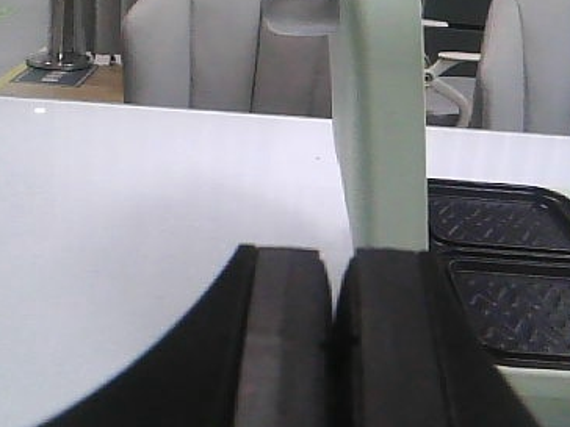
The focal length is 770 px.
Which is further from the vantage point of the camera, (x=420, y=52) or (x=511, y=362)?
(x=511, y=362)

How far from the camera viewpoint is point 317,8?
36.1 centimetres

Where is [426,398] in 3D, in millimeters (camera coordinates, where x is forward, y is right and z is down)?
(82, 15, 19)

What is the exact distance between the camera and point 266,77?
1470 millimetres

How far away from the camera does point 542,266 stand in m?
0.484

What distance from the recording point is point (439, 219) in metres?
0.546

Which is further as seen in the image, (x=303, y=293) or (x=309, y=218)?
(x=309, y=218)

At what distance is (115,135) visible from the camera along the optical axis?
0.828 meters

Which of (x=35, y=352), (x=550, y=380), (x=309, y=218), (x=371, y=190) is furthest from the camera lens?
(x=309, y=218)

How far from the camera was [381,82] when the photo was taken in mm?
322

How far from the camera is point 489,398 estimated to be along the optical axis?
3.26 inches

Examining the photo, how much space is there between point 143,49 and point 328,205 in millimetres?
769

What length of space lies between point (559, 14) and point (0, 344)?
1.206 meters

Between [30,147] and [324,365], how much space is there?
0.735 meters

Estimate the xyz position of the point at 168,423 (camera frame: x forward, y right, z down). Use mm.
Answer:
(77, -11, 20)

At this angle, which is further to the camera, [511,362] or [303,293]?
[511,362]

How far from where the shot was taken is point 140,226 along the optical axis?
0.632 meters

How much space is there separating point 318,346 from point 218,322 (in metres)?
0.012

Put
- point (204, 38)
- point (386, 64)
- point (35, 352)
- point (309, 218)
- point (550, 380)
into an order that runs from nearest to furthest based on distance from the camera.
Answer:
point (386, 64) → point (550, 380) → point (35, 352) → point (309, 218) → point (204, 38)

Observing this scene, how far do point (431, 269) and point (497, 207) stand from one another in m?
0.492

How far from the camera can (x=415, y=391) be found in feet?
0.272

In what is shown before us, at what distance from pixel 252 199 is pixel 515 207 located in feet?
0.777

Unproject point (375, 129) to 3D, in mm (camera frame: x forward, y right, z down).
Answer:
(329, 39, -36)
